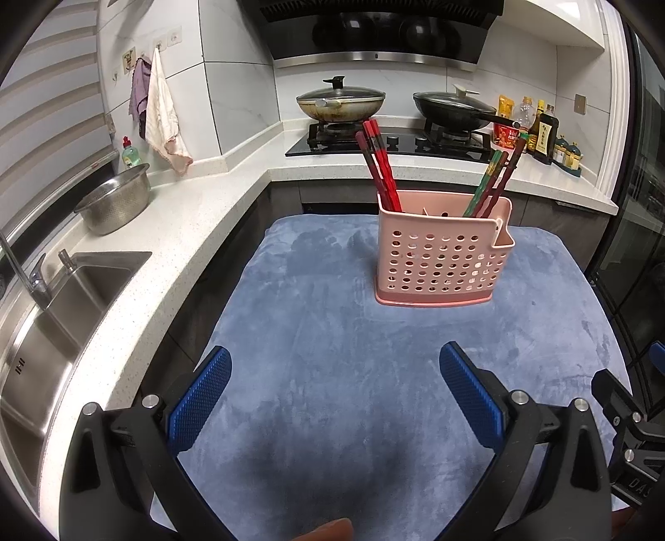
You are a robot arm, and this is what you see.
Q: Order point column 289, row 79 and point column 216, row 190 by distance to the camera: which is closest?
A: point column 216, row 190
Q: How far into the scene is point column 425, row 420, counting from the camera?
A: 23.0 centimeters
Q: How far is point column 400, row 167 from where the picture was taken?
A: 61.3 centimeters
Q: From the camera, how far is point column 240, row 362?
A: 30.0 centimeters
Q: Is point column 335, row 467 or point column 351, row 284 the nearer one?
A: point column 335, row 467
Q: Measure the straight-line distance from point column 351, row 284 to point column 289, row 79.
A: 107.5 centimeters
